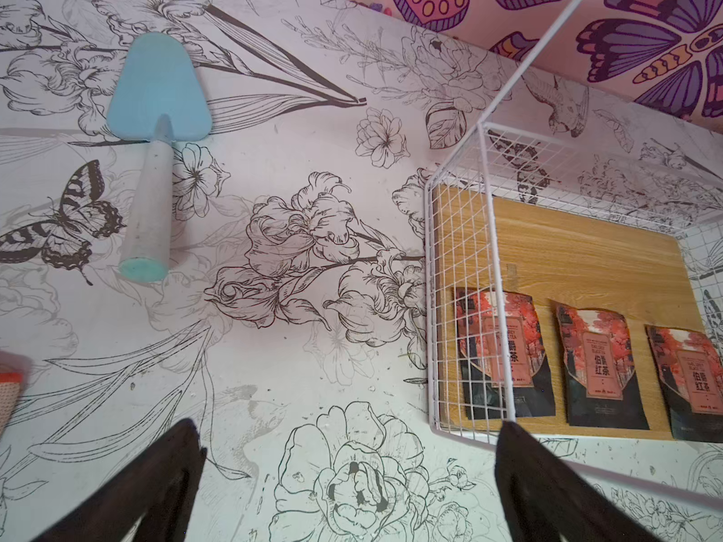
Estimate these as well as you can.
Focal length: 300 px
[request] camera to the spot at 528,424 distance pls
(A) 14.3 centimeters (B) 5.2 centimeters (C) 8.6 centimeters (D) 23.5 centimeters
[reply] D
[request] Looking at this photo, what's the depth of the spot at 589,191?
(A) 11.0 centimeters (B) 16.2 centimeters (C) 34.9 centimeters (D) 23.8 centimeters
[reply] C
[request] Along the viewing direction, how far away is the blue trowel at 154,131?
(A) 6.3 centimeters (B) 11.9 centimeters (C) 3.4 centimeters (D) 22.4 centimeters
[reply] D
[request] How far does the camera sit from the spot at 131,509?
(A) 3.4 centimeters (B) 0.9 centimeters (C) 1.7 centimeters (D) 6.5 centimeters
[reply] D
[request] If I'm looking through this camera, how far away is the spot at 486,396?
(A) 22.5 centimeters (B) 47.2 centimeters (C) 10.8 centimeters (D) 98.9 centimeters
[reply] A
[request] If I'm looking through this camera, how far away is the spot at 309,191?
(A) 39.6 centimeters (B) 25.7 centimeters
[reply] B
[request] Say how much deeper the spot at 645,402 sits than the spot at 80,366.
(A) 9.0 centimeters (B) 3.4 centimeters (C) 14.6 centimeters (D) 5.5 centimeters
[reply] A
